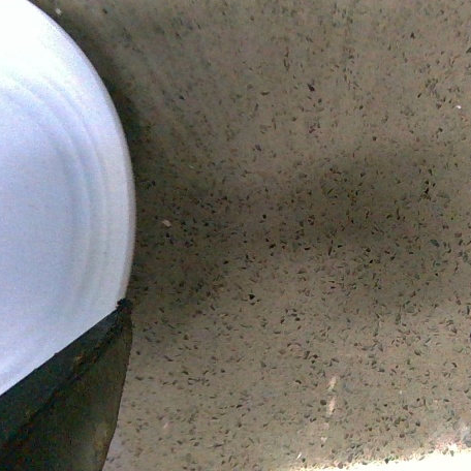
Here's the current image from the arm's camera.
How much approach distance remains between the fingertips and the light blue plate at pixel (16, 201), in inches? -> 3.2
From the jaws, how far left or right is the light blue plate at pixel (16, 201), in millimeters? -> left by 114
